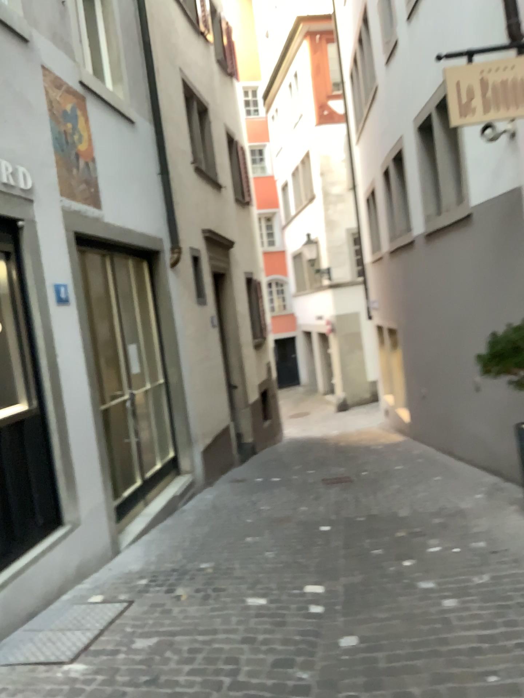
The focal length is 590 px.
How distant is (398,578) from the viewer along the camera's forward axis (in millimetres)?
3398

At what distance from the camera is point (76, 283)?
440 centimetres

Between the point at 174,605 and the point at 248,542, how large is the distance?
3.74 ft

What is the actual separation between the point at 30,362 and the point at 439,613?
2.86 meters

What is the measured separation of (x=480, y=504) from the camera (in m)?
4.72

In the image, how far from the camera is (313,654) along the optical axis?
2633 mm

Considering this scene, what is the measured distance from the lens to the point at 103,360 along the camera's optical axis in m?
4.77

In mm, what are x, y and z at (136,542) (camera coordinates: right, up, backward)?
(-1000, -1620, -4711)

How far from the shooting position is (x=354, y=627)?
2.85m

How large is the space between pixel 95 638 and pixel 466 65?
13.6ft

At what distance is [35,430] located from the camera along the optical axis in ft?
12.3

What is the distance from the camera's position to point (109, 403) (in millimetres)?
4688

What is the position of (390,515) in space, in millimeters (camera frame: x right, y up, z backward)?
(1047, -1407, -4734)

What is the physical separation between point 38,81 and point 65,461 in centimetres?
260

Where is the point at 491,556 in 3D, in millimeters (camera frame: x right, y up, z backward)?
(1390, -1297, -3531)

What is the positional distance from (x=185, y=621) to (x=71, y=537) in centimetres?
117

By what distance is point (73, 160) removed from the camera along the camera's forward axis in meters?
4.55

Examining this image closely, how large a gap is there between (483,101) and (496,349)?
171 cm
